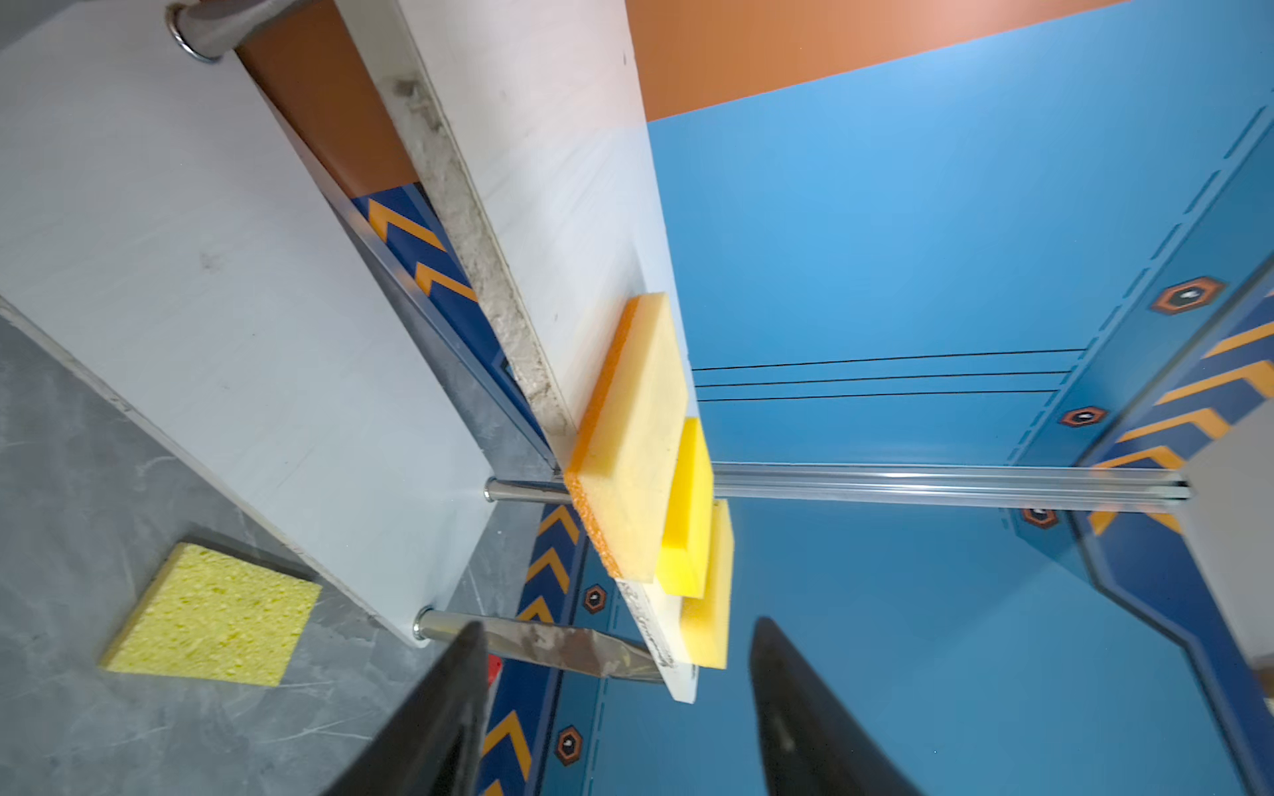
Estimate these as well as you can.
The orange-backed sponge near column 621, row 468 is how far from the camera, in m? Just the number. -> 0.167
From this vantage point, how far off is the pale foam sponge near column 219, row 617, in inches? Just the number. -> 13.3
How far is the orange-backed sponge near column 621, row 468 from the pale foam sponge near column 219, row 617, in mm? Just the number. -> 376
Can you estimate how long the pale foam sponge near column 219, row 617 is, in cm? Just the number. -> 11.7
